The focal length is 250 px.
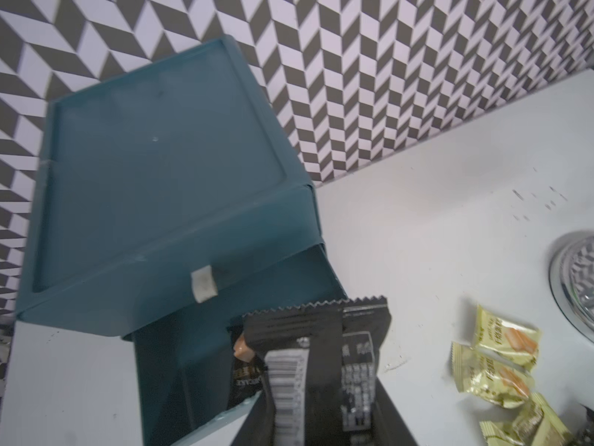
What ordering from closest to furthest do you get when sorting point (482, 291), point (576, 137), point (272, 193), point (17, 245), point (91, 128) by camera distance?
point (272, 193) → point (91, 128) → point (482, 291) → point (17, 245) → point (576, 137)

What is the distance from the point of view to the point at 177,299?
19.8 cm

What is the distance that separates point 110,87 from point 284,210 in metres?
0.215

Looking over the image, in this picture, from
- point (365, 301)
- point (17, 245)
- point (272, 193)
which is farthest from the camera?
point (17, 245)

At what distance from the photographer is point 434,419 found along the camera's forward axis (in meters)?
0.267

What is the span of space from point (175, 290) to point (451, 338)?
32.3cm

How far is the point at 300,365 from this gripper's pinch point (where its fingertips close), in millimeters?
18

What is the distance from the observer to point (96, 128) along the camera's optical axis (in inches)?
8.63

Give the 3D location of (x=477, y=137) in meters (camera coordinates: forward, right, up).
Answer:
(0.448, 0.330, 0.145)

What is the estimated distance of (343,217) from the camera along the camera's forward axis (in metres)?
0.415

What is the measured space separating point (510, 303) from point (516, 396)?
106 mm

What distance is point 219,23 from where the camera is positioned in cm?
26.5

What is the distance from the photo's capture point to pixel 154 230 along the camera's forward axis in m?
0.153

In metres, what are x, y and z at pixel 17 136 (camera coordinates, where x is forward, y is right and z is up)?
(0.275, -0.288, 0.083)

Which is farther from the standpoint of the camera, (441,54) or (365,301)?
(441,54)

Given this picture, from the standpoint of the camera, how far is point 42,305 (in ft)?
0.468

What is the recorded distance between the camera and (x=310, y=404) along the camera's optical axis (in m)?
0.072

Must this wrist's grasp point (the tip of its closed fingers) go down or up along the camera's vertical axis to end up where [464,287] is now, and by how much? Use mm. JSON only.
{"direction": "down", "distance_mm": 28}

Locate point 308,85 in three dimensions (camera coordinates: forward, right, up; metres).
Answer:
(0.345, 0.017, 0.173)

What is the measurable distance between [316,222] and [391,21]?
0.282m

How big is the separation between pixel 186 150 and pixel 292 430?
0.174 m

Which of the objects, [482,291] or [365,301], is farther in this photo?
[482,291]

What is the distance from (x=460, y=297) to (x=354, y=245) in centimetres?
15.5

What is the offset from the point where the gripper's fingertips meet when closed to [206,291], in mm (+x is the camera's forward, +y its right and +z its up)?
(79, -65, 11)

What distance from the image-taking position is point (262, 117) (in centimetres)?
19.0

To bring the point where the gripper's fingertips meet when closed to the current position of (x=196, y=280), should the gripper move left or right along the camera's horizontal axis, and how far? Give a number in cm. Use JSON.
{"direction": "left", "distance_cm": 7.4}

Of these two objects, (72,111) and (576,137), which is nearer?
(72,111)
